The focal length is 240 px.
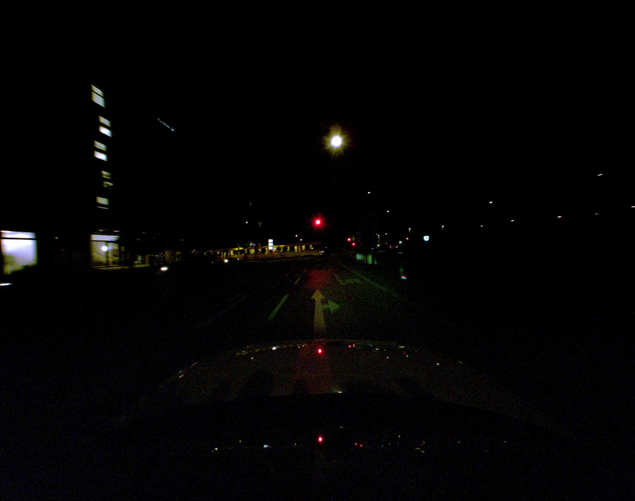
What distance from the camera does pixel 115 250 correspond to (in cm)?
2597

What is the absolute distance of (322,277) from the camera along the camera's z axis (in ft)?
45.2

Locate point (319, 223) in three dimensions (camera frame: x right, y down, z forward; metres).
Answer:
(-0.38, -3.88, 37.00)

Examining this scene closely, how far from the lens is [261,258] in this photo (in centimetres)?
5627

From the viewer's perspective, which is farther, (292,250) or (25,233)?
(292,250)

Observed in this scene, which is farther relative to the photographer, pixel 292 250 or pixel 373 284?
pixel 292 250

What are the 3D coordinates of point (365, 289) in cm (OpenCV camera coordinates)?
(165, 152, 907)

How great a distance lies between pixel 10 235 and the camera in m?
20.4

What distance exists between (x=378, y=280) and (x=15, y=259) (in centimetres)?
2750

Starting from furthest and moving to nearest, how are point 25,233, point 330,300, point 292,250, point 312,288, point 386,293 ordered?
point 292,250, point 25,233, point 312,288, point 386,293, point 330,300

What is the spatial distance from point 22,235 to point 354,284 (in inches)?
1142

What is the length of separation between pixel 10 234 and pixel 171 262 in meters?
12.2

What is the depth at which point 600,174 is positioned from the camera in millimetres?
37869

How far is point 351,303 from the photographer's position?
683 centimetres

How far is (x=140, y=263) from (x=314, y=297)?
30802 mm

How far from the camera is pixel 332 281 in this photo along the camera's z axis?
453 inches

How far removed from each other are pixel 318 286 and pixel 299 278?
126 inches

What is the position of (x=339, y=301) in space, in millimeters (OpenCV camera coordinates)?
(512, 1544, 7059)

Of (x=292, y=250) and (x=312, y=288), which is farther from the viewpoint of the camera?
(x=292, y=250)

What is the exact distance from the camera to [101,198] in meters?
24.6

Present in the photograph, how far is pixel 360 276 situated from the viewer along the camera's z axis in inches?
510

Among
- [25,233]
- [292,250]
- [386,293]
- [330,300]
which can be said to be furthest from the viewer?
[292,250]

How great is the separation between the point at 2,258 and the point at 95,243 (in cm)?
678
